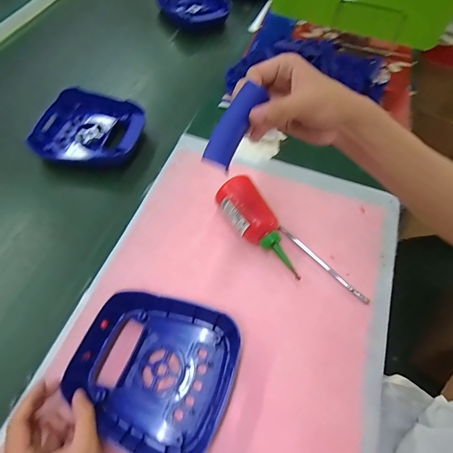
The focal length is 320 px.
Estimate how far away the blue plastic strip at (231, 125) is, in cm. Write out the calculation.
Edge pixels: (258, 84), (213, 162)
Actual size ~ 8.0 cm
Apparent size = sqrt((258 - 213)**2 + (162 - 84)**2) = 90 px
Depth = focal length * actual size / apparent size = 320 * 8.0 / 90 = 28.4 cm
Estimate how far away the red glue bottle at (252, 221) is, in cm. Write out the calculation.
Edge pixels: (226, 181), (298, 280)
Actual size ~ 18.0 cm
Apparent size = sqrt((298 - 226)**2 + (280 - 181)**2) = 122 px
Depth = focal length * actual size / apparent size = 320 * 18.0 / 122 = 47.2 cm
